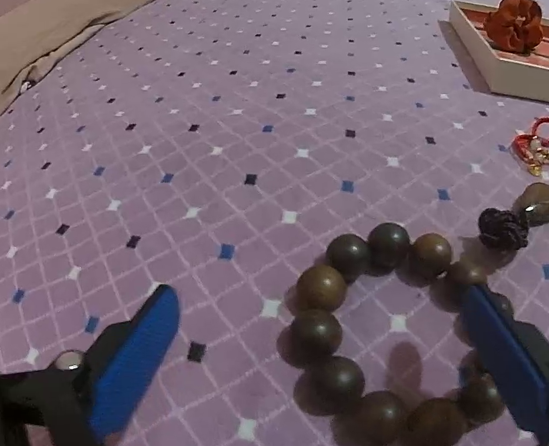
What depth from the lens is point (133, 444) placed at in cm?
11.3

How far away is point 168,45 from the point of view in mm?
402

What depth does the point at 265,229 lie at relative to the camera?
180 mm

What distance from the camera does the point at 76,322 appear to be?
0.150 metres

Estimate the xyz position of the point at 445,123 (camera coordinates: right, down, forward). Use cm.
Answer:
(12.4, -7.1, 23.6)

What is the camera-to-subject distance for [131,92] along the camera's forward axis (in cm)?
31.2

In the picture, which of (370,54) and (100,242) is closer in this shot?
(100,242)

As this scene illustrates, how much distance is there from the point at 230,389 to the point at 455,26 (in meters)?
0.487

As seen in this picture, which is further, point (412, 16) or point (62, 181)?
point (412, 16)

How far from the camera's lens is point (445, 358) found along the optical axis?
0.418ft

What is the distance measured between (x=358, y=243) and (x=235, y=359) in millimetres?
70

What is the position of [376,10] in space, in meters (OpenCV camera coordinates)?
(0.149, -0.318, 0.461)

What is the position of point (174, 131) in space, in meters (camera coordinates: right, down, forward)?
(-0.074, -0.065, 0.251)

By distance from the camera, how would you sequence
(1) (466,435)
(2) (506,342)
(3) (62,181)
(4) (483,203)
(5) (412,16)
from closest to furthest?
1. (2) (506,342)
2. (1) (466,435)
3. (4) (483,203)
4. (3) (62,181)
5. (5) (412,16)

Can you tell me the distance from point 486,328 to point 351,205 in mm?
110

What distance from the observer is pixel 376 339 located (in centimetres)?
13.8

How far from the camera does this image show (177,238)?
0.181m

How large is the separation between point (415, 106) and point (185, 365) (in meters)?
0.238

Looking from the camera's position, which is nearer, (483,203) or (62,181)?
(483,203)

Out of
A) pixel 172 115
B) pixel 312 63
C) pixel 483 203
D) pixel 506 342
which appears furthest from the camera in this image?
pixel 312 63

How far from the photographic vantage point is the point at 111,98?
30.9cm

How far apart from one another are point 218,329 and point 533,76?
32.3cm

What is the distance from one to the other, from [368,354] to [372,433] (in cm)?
3.7
